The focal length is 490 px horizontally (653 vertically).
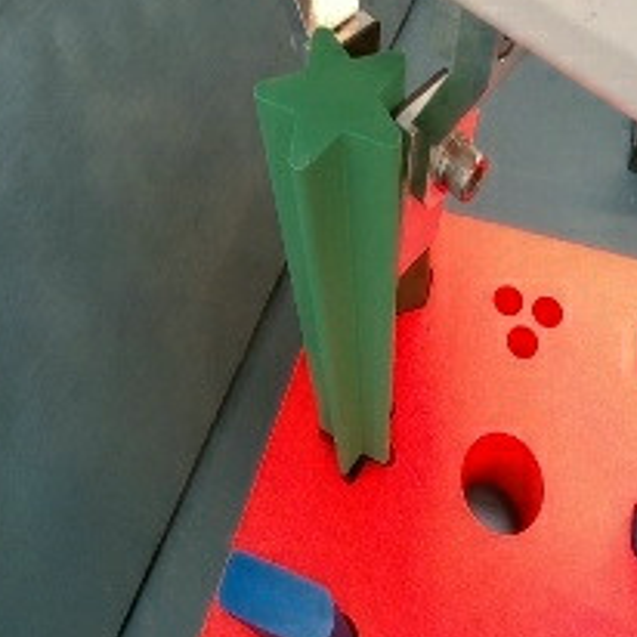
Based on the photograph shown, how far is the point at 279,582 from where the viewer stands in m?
0.162

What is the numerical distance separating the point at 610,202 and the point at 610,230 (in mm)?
20

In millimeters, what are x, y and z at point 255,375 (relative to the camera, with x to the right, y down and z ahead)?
(-40, 28, 316)

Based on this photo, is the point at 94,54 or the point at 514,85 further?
the point at 514,85

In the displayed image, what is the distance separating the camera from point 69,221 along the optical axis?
26.3 cm

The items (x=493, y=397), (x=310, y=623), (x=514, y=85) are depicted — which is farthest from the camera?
(x=514, y=85)

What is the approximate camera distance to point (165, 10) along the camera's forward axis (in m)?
0.309

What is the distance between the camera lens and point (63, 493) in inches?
9.78

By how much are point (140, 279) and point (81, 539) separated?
10.7cm

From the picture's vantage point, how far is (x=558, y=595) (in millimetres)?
191

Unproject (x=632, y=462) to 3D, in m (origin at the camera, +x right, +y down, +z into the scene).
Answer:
(0.139, 0.048, 0.207)

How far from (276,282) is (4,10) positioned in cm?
18.9

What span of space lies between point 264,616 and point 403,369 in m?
0.119

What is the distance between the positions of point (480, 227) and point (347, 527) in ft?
0.484

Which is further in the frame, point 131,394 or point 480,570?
point 131,394

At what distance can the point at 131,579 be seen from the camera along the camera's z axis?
264 millimetres

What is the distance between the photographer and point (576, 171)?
347 millimetres

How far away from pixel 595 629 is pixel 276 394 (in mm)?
190

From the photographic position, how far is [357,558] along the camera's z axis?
0.688 ft

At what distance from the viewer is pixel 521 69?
402mm

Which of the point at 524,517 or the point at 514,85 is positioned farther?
the point at 514,85

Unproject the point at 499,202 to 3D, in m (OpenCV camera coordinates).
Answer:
(0.132, -0.063, 0.345)

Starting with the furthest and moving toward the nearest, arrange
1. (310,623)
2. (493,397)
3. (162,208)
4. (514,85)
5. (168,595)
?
(514,85)
(162,208)
(168,595)
(493,397)
(310,623)
